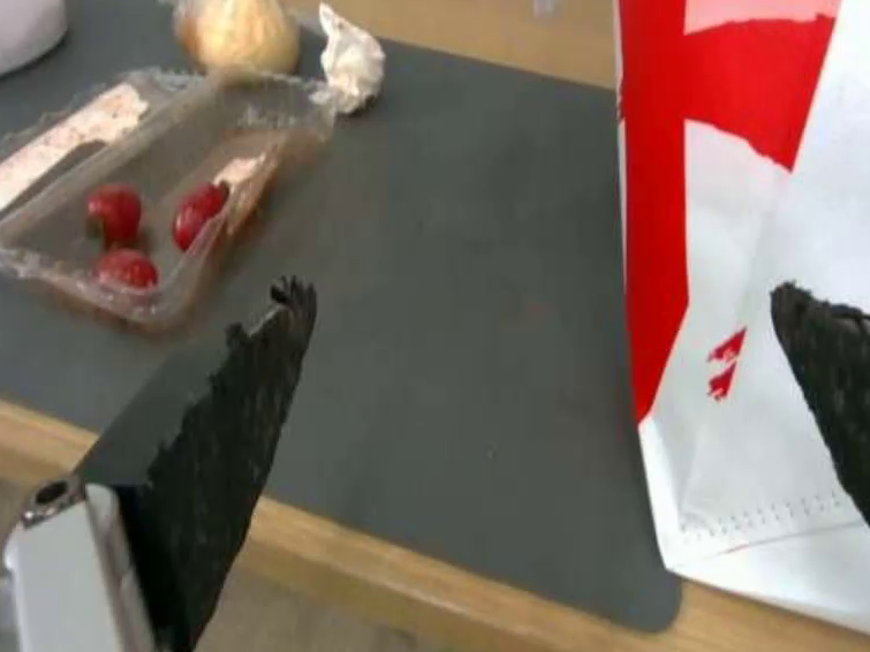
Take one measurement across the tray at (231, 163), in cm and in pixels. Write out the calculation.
Physical span ~ 20.7 cm
Endpoints: (59, 292), (325, 94)
Span in pixels = sqrt((325 - 59)**2 + (292 - 94)**2) = 332 px
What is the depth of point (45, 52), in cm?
48.0
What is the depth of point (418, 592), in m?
0.219
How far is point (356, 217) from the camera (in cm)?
37.5
